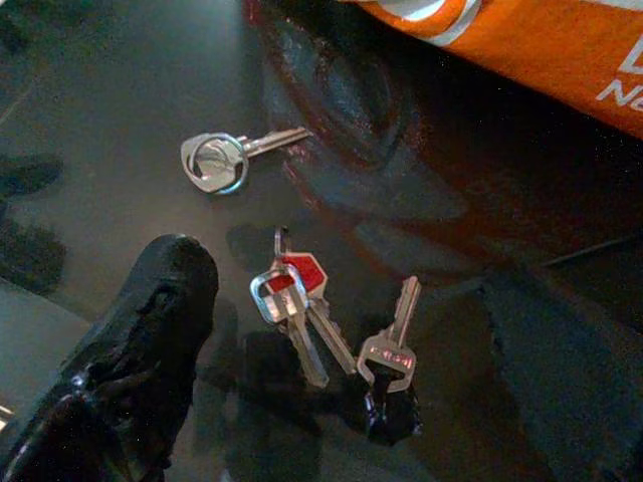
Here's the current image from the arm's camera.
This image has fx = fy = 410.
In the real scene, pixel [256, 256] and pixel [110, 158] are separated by 2.6 in, point to point.
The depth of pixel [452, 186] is 6.6 in.
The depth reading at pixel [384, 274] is 5.9 in.
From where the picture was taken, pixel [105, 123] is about 6.1 in away.
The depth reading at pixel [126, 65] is 6.4 in.
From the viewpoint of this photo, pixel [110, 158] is 5.9 in away.
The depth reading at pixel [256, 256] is 5.7 in.
